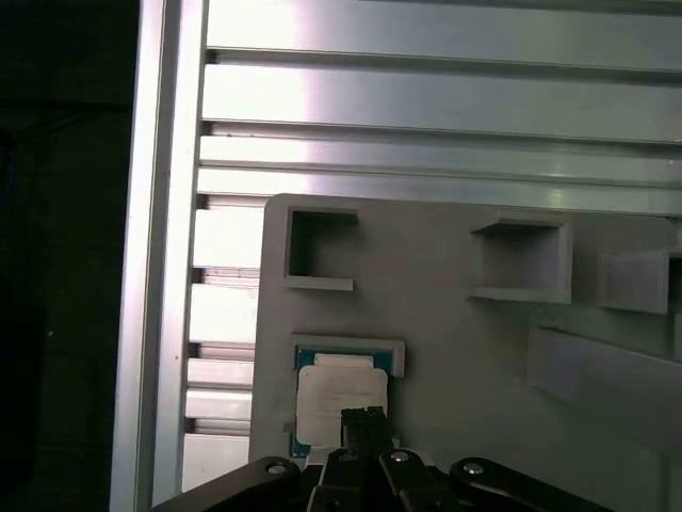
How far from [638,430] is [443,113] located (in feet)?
0.554

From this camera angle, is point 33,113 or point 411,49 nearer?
point 411,49

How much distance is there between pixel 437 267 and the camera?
22.0 cm

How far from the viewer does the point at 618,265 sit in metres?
0.207

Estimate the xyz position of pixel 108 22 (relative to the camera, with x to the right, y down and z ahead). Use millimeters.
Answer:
(-594, -611, 1075)

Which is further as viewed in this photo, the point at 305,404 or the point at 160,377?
the point at 160,377

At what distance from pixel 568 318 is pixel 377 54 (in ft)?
0.570

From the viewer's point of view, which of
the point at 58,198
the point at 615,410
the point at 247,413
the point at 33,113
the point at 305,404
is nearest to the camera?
the point at 615,410

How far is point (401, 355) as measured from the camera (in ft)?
0.677

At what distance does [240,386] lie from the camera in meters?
0.226

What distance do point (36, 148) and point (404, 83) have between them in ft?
3.891

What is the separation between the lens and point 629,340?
0.721 ft

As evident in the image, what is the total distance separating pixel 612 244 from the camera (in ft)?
0.726

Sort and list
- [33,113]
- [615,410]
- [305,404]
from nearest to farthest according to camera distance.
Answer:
[615,410] < [305,404] < [33,113]

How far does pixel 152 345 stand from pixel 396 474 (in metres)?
0.169

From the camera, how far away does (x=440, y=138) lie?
9.05 inches

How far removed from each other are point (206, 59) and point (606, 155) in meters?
0.227

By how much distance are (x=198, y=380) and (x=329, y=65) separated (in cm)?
18.5

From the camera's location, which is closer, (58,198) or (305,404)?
(305,404)

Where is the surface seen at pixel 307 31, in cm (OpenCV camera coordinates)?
(-1.7, -12.6, 23.0)

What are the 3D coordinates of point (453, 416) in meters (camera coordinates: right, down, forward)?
(0.059, 0.081, 0.218)

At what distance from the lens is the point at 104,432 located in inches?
41.17

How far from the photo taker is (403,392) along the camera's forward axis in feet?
0.715
